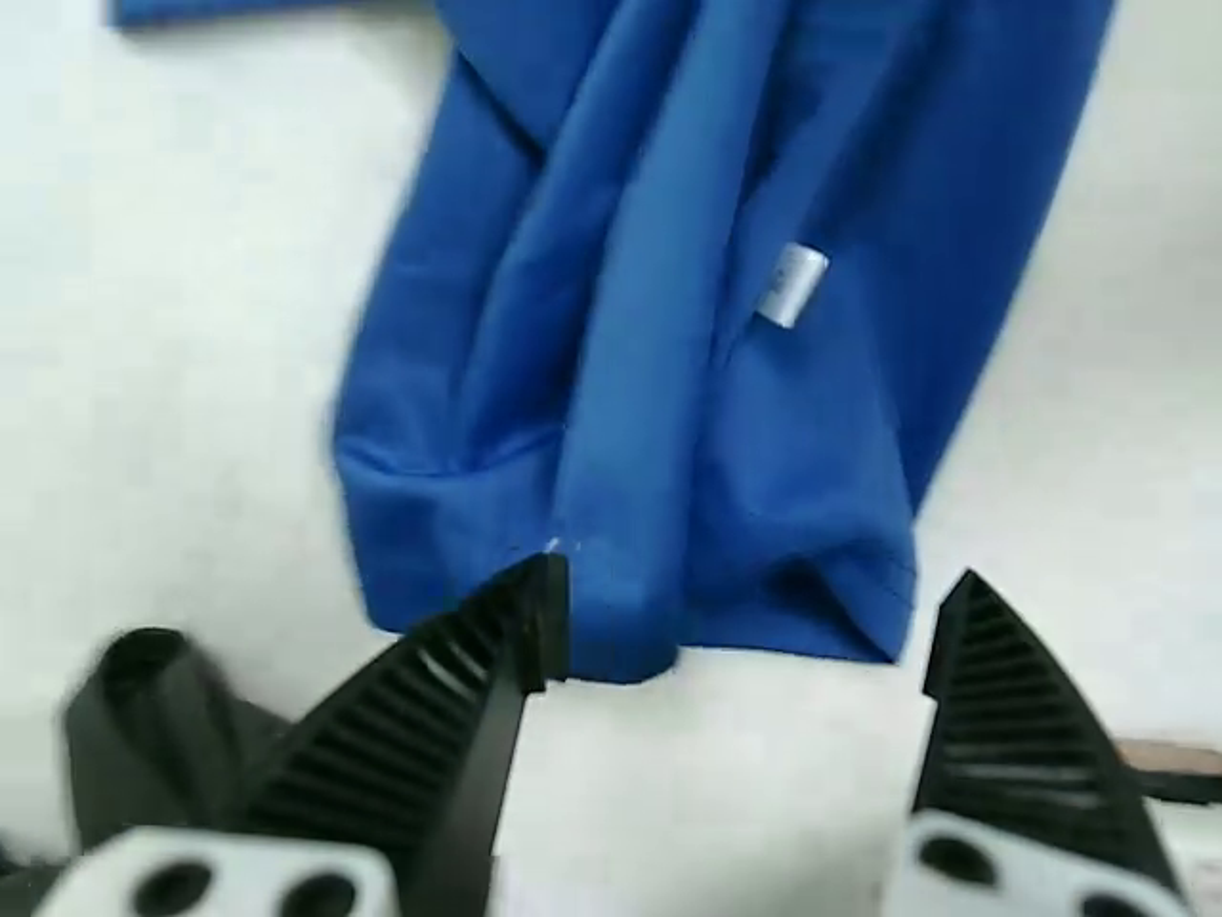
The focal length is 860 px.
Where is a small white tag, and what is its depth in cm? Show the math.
Pixel: (799, 272)
Opposite edges: (773, 322), (810, 249)
Span in the image = sqrt((810 - 773)^2 + (322 - 249)^2) = 82 px
Physical span ≈ 1.6 cm
Depth = focal length * physical span / span in the image = 860 * 1.6 / 82 = 16.8 cm
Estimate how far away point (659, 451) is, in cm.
16.8
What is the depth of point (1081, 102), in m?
0.17
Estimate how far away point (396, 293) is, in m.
0.19
